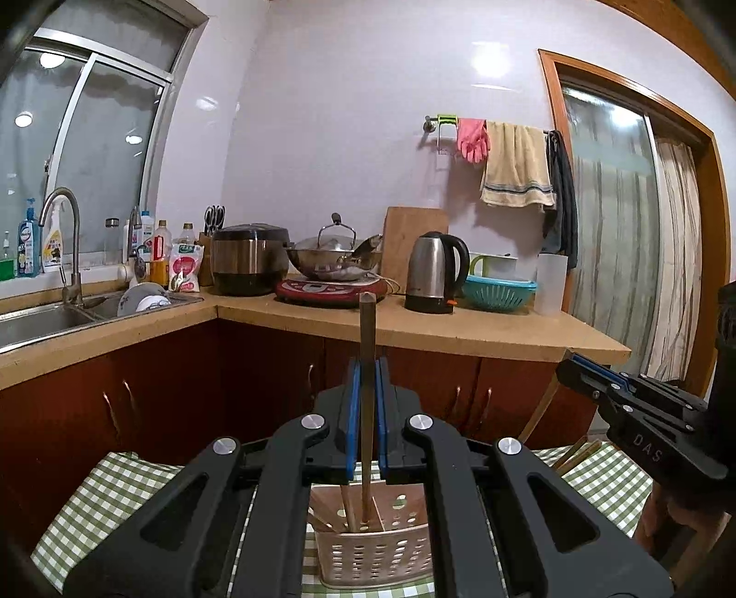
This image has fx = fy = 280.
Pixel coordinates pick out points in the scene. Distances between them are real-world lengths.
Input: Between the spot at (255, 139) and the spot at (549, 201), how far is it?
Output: I'd say 144.2 centimetres.
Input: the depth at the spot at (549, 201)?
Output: Around 87.1 centimetres.
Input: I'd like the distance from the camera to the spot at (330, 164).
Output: Looks like 118.6 centimetres.
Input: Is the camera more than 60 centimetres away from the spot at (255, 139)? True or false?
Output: true
